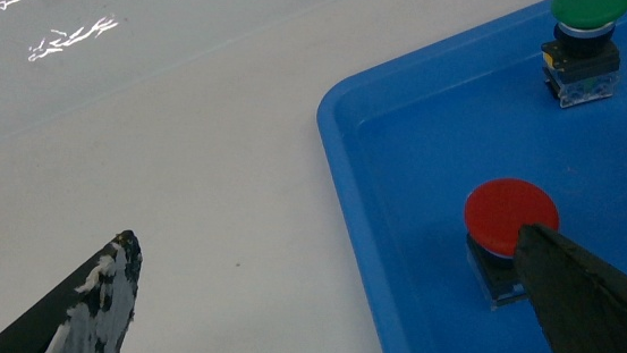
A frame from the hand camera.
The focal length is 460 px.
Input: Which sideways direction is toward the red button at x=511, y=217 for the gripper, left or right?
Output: Right.
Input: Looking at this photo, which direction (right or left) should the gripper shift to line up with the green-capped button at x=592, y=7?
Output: Right.
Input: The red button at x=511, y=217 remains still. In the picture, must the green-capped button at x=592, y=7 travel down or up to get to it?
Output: Down.
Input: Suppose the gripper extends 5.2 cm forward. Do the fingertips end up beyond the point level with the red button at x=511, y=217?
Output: No.
